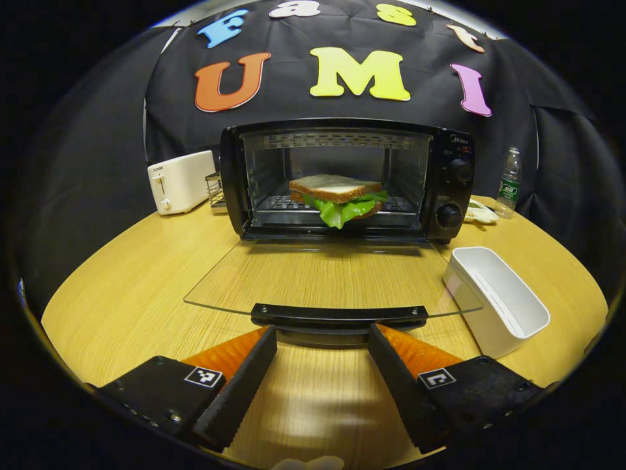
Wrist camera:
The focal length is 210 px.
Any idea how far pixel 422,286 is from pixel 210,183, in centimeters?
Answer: Taking depth into account, pixel 422,286 and pixel 210,183 are 47.1cm apart.
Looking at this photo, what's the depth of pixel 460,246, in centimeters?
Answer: The distance from the camera to pixel 460,246 comes out to 27.0cm.
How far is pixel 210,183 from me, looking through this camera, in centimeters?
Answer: From the viewpoint of this photo, pixel 210,183 is 42.8cm away.
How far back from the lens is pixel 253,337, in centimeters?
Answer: Pixel 253,337 has a depth from the camera of 11.8cm.
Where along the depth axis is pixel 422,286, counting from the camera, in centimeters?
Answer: The distance from the camera to pixel 422,286 comes out to 20.5cm.
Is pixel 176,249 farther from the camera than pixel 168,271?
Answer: yes
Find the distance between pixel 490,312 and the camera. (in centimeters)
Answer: The camera sees pixel 490,312 at a depth of 11.1cm.
